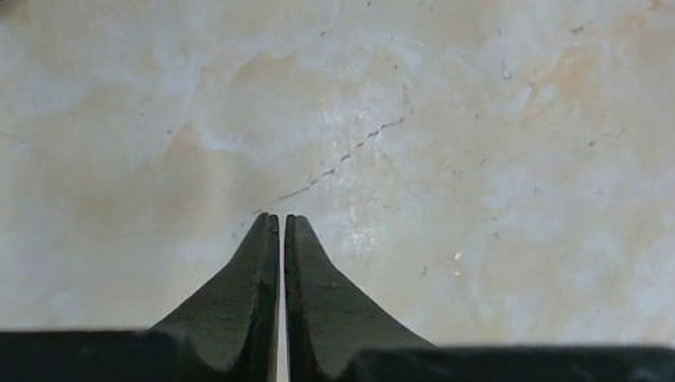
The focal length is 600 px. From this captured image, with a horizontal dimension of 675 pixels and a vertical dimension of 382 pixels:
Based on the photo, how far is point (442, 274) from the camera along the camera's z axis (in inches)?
8.60

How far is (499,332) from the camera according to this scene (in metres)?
0.23

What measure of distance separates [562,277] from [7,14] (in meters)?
0.21

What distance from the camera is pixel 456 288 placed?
0.22 metres

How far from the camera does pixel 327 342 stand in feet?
0.24

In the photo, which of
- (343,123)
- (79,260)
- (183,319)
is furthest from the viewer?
(343,123)

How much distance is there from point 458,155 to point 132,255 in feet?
0.37

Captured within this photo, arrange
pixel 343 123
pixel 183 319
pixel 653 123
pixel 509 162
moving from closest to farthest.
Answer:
pixel 183 319 < pixel 343 123 < pixel 509 162 < pixel 653 123

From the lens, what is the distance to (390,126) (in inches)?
7.92

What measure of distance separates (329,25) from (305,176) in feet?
0.16

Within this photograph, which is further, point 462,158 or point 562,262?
point 562,262

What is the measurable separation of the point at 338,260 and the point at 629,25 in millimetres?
140

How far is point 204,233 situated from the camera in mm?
185

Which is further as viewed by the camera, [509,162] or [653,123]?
[653,123]

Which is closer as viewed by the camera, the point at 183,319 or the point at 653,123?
the point at 183,319

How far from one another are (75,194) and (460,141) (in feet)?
0.42

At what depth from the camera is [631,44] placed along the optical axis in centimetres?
23.0

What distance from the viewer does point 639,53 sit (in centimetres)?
23.2

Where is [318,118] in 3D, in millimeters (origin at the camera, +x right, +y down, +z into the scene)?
(-7, -23, 192)

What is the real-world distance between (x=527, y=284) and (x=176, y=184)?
135 millimetres

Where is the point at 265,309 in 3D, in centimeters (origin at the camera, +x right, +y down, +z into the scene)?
(-1.1, 1.7, 8.8)

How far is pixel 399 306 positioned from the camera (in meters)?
0.21

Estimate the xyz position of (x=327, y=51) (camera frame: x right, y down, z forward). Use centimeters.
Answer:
(-0.3, -4.4, 18.9)
